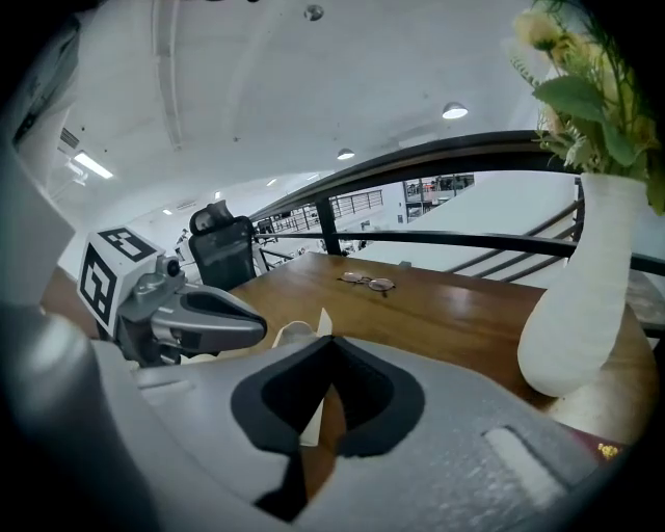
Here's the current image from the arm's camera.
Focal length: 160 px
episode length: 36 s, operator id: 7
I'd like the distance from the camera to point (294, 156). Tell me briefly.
Roughly 3.933 m from the viewpoint.

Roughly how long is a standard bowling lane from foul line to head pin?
60 feet, about 18.3 m

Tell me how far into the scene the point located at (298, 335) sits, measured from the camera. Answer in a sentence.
It's 0.234 m away.

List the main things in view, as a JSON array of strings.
["gripper in the foreground", "second gripper with marker cube", "table", "eyeglasses", "vase", "flowers", "office chair", "railing", "ceiling lights"]

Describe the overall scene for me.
A grey gripper with black fingertips is over a brown wooden table, with a second gripper carrying a marker cube on the left. Eyeglasses and a vase of flowers are also on the table. Behind it are an office chair, a dark railing and a large white indoor space with ceiling lights.

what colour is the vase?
The vase is white.

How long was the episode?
36 s

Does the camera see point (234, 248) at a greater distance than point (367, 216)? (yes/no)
No.

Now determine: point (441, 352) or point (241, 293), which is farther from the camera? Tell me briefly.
Looks like point (241, 293).

